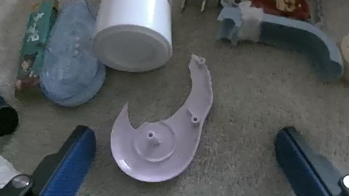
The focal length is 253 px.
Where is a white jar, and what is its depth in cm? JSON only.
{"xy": [133, 36], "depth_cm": 11.3}
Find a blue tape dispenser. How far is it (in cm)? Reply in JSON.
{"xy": [72, 54], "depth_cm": 13.6}
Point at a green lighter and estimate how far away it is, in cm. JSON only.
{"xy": [37, 46], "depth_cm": 14.5}
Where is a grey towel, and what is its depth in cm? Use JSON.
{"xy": [235, 108], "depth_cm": 12.3}
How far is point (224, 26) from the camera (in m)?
0.138
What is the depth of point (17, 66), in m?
0.151
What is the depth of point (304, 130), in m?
0.112
